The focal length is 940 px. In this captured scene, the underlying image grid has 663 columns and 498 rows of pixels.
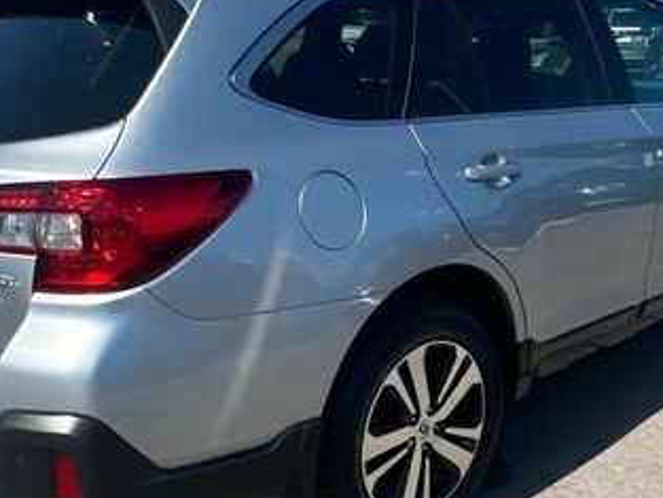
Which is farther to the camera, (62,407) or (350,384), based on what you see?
(350,384)

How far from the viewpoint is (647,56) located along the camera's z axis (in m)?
3.97

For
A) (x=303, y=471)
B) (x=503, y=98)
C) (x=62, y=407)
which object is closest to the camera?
(x=62, y=407)

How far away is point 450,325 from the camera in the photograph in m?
2.88

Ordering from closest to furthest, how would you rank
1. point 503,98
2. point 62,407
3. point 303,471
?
point 62,407 → point 303,471 → point 503,98

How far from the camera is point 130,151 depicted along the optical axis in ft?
7.35

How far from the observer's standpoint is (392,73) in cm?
287

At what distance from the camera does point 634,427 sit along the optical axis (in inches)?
152

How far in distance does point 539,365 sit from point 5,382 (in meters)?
1.86

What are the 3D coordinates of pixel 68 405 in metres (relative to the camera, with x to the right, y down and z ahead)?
(-0.60, 0.36, 2.18)

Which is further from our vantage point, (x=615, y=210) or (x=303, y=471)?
(x=615, y=210)

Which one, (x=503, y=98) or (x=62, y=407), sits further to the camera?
(x=503, y=98)

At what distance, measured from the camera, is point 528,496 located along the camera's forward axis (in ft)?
10.9

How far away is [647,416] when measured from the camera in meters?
3.96

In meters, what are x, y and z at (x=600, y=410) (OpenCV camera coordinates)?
(1.18, 0.71, 4.04)

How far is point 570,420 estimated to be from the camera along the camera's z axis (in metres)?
3.94

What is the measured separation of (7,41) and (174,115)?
29.1 inches

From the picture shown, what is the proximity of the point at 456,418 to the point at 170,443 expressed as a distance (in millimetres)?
1085

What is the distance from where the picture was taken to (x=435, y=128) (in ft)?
9.45

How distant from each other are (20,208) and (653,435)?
2.69 metres

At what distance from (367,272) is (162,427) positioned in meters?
0.69

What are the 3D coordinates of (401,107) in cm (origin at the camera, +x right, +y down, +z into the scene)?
(21, -42, 284)

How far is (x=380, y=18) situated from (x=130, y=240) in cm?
114
